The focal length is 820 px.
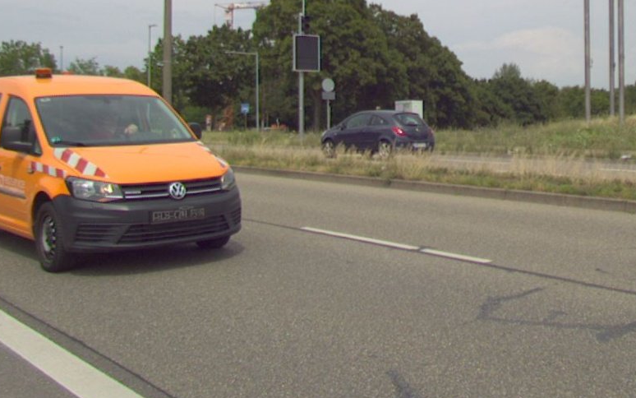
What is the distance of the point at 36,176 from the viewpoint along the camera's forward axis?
327 inches

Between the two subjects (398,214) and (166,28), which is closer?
(398,214)

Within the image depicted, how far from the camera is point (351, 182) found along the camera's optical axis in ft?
47.7

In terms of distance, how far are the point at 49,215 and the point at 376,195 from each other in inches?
246

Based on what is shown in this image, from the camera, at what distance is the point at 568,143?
101 ft

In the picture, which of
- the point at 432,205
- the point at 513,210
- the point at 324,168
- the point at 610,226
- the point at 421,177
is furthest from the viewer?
the point at 324,168

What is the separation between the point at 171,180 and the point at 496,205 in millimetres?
4752

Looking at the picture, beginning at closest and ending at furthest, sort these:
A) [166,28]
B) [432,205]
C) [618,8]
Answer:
[432,205] < [166,28] < [618,8]

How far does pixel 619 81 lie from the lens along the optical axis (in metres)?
38.3

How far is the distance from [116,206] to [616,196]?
615cm

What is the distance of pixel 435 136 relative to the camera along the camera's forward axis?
2229 centimetres

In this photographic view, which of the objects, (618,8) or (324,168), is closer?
(324,168)

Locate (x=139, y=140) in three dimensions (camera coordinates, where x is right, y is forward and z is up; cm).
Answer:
(-202, 968, 67)

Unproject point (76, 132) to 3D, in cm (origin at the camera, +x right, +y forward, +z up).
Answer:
(-288, 1028, 79)

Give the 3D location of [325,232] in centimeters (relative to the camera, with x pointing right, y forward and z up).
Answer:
(11, 971, -37)

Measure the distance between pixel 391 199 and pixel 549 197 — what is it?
8.81ft

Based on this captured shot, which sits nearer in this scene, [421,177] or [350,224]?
[350,224]

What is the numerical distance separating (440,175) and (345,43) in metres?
46.7

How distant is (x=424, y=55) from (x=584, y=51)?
32.8 metres

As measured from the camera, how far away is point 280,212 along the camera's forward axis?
37.9ft

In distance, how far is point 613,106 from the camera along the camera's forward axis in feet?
146

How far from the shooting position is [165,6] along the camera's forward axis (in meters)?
21.5

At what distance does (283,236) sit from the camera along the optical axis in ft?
31.5
